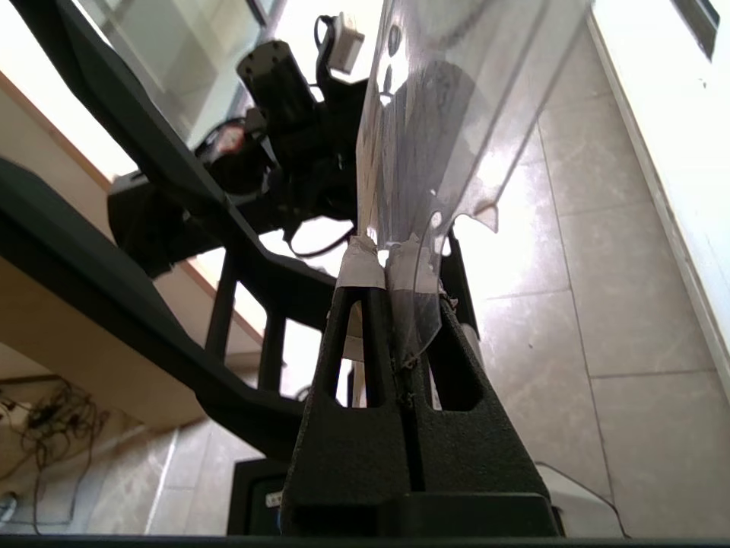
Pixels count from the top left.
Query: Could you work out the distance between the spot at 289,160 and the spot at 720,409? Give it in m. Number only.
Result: 1.2
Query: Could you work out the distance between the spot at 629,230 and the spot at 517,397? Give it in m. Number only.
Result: 0.6
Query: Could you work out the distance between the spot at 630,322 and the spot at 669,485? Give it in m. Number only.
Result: 0.4
